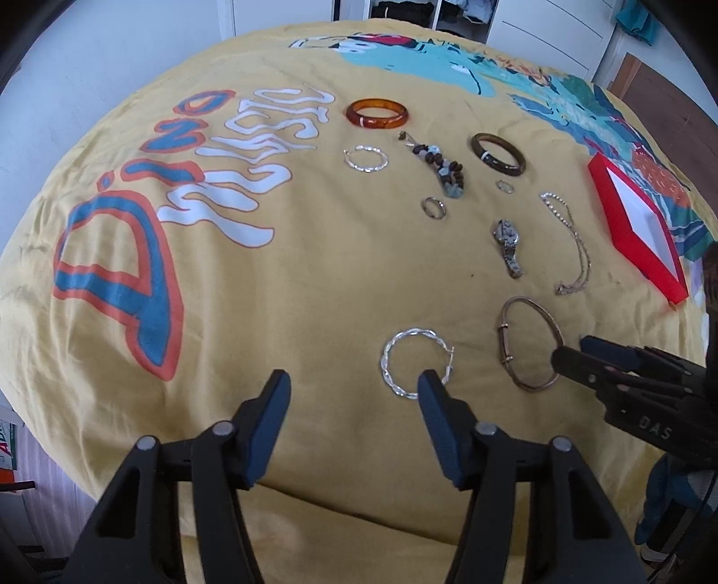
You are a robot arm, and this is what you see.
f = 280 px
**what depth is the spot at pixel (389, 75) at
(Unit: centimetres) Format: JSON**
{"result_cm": 33.5}

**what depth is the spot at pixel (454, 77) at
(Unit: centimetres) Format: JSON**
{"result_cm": 37.1}

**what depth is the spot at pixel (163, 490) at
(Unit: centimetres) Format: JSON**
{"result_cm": 4.9}

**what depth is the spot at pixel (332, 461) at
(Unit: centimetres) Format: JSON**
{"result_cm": 11.8}

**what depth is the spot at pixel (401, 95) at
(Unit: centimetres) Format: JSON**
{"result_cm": 30.1}

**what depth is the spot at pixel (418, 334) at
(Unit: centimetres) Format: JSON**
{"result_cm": 15.3}

